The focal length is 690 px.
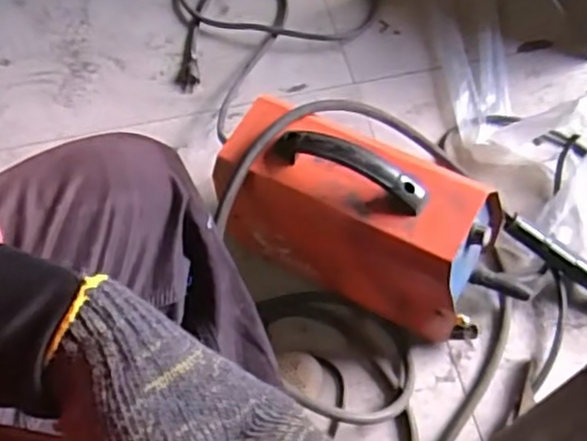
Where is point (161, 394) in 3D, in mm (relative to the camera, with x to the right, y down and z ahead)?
(-52, 68, 274)

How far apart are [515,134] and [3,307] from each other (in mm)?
871

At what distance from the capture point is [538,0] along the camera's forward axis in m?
1.201

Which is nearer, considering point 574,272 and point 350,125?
point 350,125

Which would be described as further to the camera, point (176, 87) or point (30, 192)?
point (176, 87)

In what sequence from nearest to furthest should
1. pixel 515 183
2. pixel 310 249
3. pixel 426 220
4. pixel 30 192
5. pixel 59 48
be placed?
pixel 30 192, pixel 426 220, pixel 310 249, pixel 515 183, pixel 59 48

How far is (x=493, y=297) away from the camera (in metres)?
0.942

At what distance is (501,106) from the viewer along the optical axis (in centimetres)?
108.8

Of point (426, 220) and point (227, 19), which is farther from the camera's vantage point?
point (227, 19)

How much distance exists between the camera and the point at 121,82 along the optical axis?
3.714 feet

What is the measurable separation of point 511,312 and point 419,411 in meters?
0.180

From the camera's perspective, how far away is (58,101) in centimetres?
110.9

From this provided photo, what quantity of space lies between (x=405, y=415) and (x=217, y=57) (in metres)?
0.641

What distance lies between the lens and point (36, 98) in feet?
3.623

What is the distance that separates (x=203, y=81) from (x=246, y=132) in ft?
1.002

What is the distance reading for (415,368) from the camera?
0.910 m

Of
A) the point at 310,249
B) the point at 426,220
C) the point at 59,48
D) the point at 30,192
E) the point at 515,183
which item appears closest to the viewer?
the point at 30,192

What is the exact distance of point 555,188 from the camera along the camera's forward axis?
101.7cm

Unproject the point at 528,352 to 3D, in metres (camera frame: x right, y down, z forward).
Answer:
(0.309, 0.173, 0.911)

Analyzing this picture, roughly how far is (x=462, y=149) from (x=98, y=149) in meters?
0.684

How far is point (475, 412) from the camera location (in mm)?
878

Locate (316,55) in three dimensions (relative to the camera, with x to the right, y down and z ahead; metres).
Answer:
(0.037, -0.269, 1.133)

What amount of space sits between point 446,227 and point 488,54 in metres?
0.479
